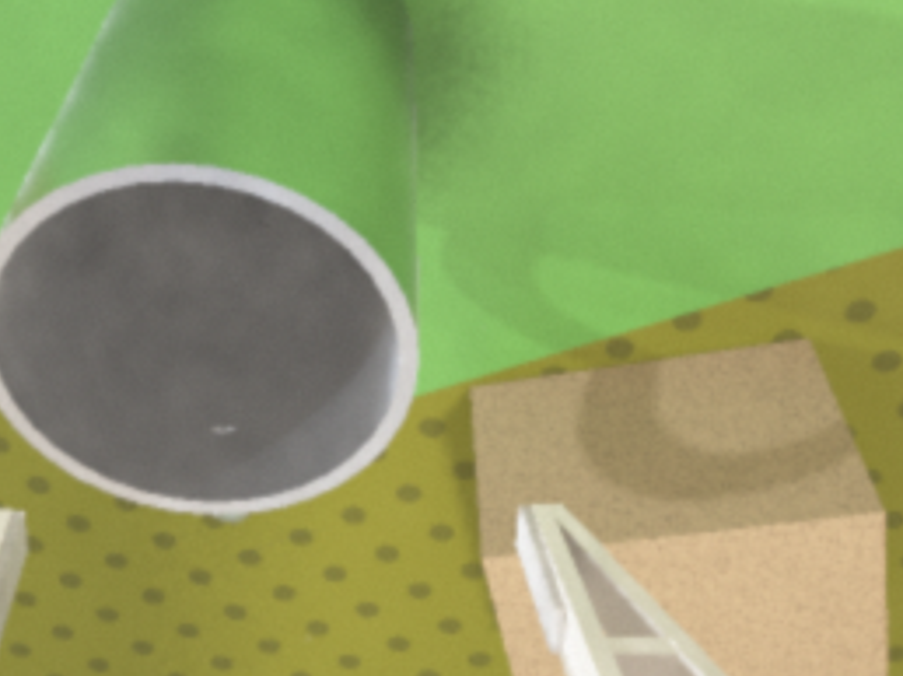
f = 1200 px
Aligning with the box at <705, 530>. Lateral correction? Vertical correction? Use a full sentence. Aiming the tool tip at the box without moving forward requires 0.103 m to the right and 0.089 m down.
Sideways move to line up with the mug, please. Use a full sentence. The arm's lateral step to align the jaws with the mug is 0.015 m to the left.
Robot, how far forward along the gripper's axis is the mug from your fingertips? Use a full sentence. To be level with the mug, the gripper must still advance 0.132 m.
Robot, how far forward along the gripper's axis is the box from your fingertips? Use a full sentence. Measured along the approach axis, the fingertips are short of the box by 0.121 m.
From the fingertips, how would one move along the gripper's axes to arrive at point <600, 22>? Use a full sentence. I can touch point <600, 22> with my fingertips by moving 0.079 m to the right, 0.025 m up and 0.162 m forward.
